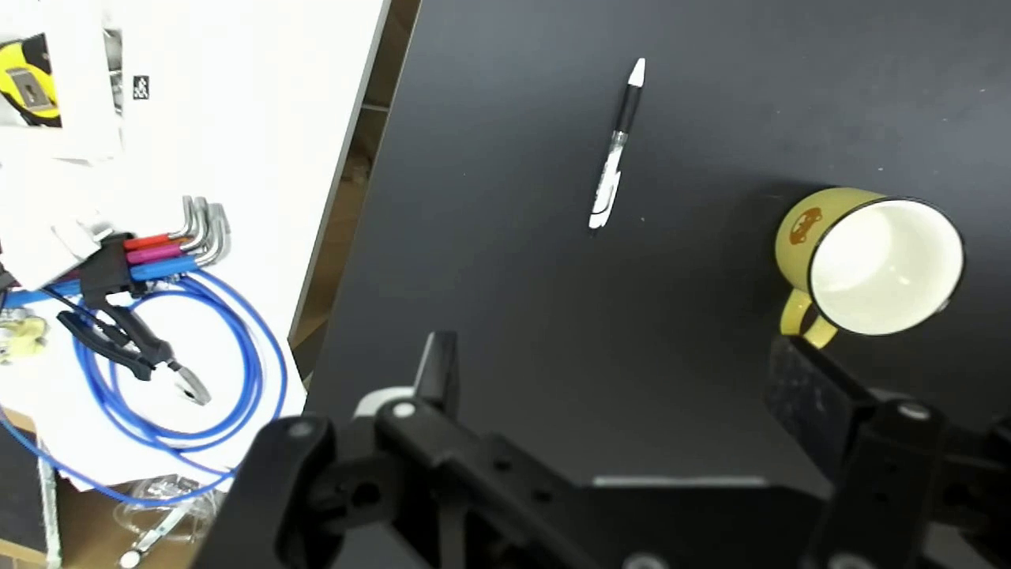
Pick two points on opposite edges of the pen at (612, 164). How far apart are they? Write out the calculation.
Actual size ≈ 13.1 cm
Edge pixels: (595, 229), (642, 58)
Apparent size = √((642 − 595)² + (229 − 58)²) = 177 px
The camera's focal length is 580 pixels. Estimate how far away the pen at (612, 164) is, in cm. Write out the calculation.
Distance from the camera = focal length × actual size ÷ apparent size = 580 × 13.1 ÷ 177 = 42.9 cm
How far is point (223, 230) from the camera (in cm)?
52.0
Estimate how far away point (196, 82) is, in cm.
48.7
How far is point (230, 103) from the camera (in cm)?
49.1
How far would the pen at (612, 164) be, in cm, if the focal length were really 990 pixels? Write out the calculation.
Distance from the camera = focal length × actual size ÷ apparent size = 990 × 13.1 ÷ 177 = 73.3 cm
